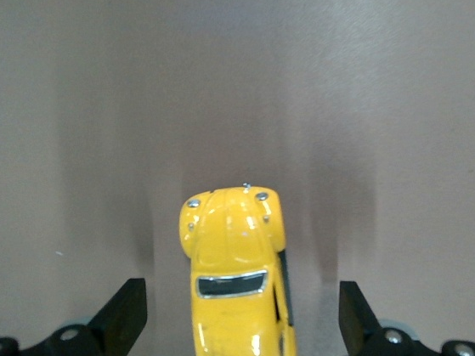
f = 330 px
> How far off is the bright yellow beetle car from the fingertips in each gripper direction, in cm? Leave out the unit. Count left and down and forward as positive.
(0.4, -3.9, -2.6)
